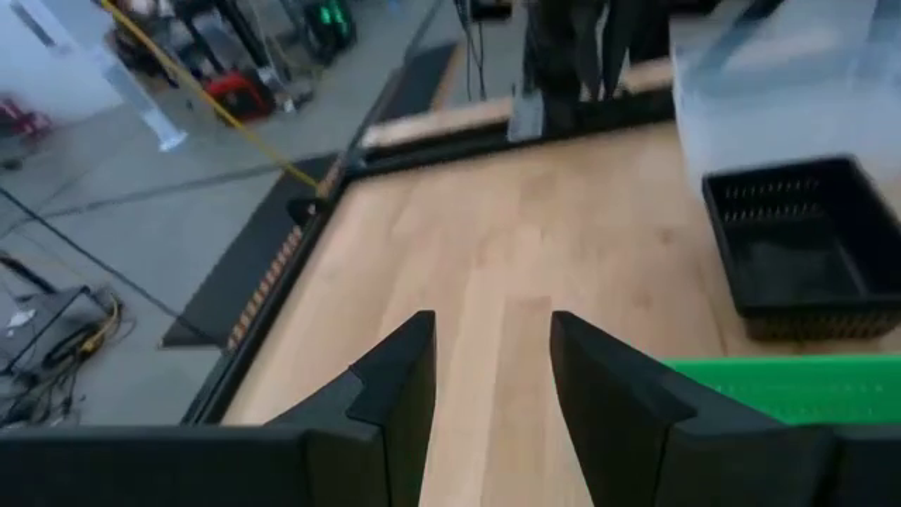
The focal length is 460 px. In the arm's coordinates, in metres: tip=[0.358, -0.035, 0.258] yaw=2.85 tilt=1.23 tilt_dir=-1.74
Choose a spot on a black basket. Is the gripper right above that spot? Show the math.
Black basket: at (803, 218)
Spot straight below the gripper: below the image
Error right in the image ≈ 0.238 m
Error up in the image ≈ 0.260 m
Image right, in the arm's axes = (cos(yaw), sin(yaw)) = (cos(2.85), sin(2.85)) = (-0.958, 0.287)
Image up, in the arm's axes = (-sin(yaw), cos(yaw)) = (-0.287, -0.958)
Move = error right × image right + error up × image up = 0.238 × (-0.958, 0.287) + 0.260 × (-0.287, -0.958) = (-0.303, -0.181) m
New position = tip + move = (0.358, -0.035) + (-0.303, -0.181) = (0.055, -0.216) m
Distance to move = √((-0.303)² + (-0.181)²) = 0.353 m
Lined up (within 0.02 m)? 0.353 ≥ 0.02, so no
